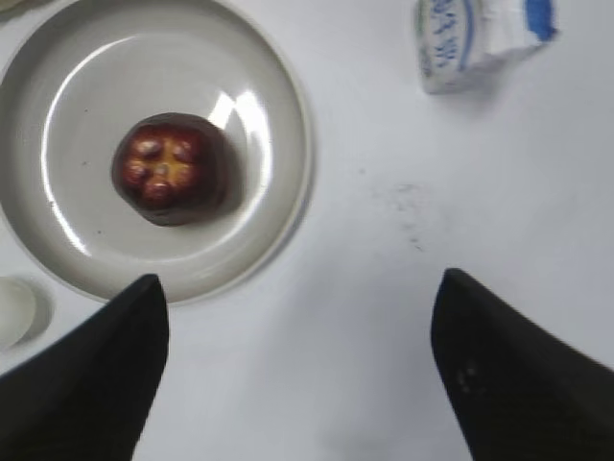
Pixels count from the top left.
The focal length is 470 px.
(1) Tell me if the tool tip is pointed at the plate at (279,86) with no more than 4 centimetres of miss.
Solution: Yes
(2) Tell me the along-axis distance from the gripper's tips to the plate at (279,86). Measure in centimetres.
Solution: 19.1 centimetres
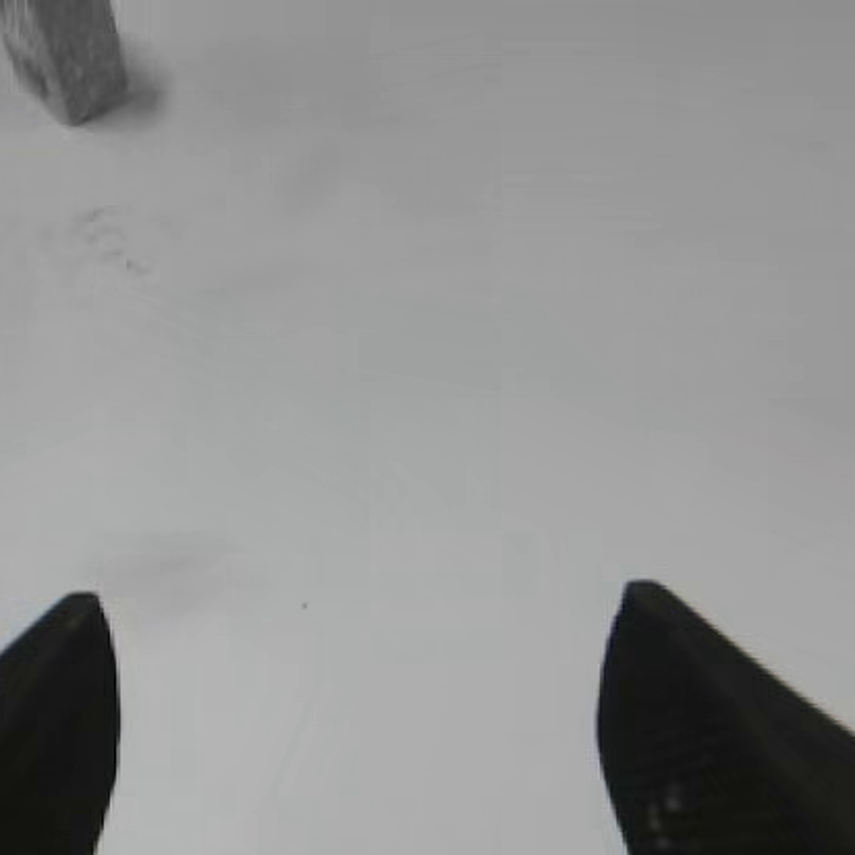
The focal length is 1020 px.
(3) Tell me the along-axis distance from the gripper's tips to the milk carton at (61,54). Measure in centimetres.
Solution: 39.7 centimetres
